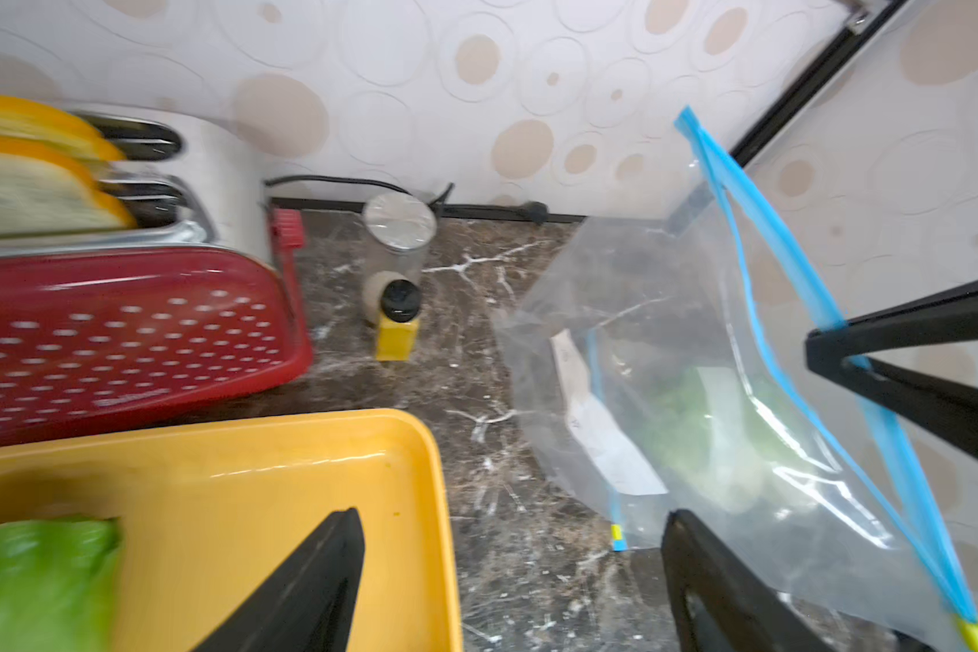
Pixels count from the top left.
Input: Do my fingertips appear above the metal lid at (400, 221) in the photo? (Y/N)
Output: N.
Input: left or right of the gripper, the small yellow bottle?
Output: Left for the small yellow bottle.
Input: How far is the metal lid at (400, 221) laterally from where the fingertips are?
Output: It comes to 10.8 cm left.
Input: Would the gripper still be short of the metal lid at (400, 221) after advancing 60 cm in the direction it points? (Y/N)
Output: N.
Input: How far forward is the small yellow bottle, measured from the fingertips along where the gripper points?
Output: About 29.6 cm along the axis.
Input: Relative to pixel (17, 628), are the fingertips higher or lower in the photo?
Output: In the photo, the fingertips appear higher than pixel (17, 628).
